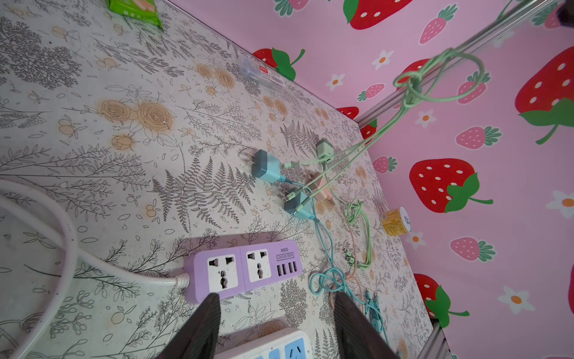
To get the purple power strip at (240,273) to the position of the white power strip at (288,343), move it in camera terms 5.7 cm to the right, 8.5 cm down and 1.1 cm forward.
Toward the purple power strip at (240,273), the plug at (266,168) needs a camera-frame move of 2.4 cm to the left, 12.3 cm down and 9.7 cm back.
